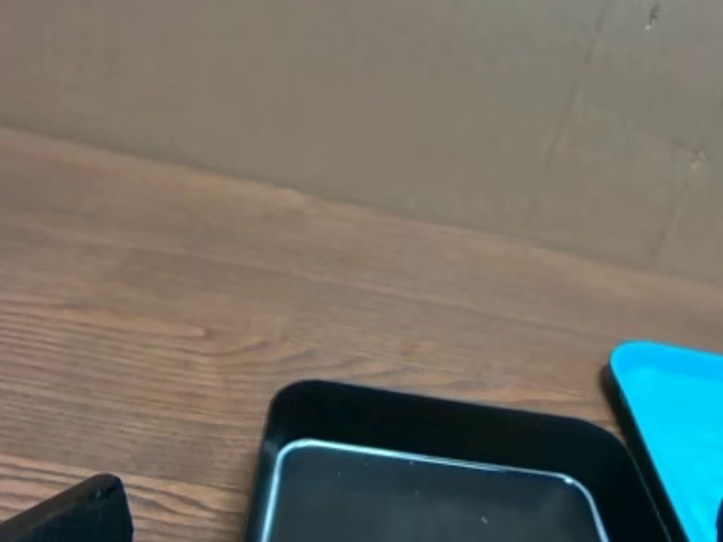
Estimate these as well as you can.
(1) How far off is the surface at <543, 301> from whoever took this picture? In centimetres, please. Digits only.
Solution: 51.5
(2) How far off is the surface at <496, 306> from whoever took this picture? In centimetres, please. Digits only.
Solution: 48.9
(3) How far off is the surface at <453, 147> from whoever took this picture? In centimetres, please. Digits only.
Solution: 58.2
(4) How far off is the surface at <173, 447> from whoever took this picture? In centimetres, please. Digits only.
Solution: 30.8
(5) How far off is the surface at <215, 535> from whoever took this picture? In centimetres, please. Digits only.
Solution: 26.9
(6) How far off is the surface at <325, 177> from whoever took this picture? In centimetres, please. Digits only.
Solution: 60.3
